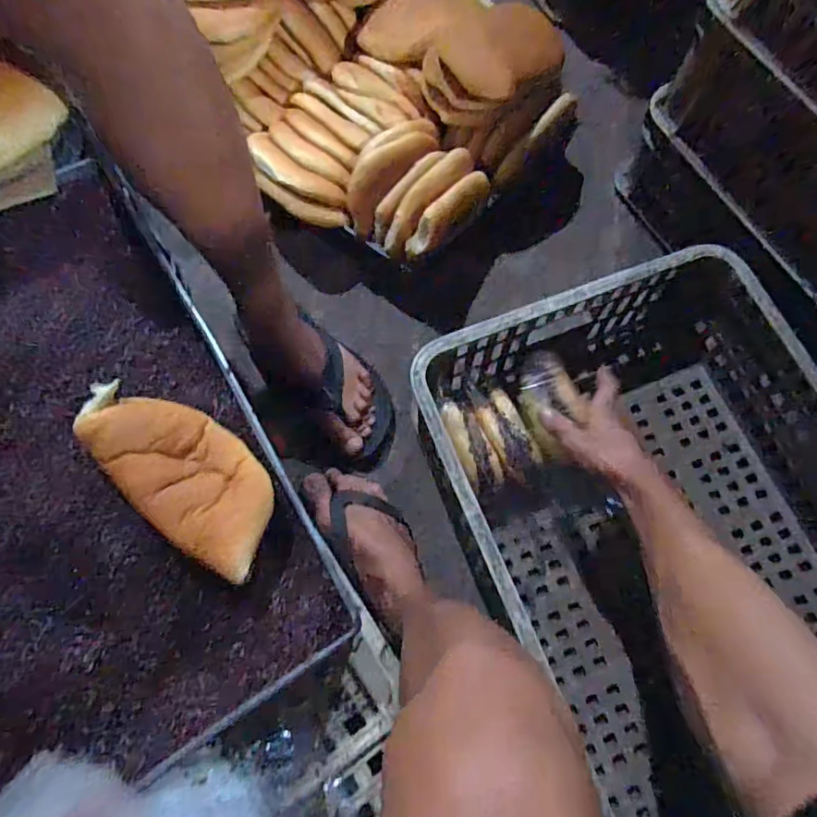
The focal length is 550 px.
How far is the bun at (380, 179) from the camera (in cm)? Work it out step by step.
Edge pixels: (431, 128), (353, 228)
True span ≈ 15.9 cm
Span in pixels = √((431 − 353)² + (228 − 128)²) = 127 px
Depth = focal length × true span / span in pixels = 550 × 15.9 / 127 = 68.9 cm
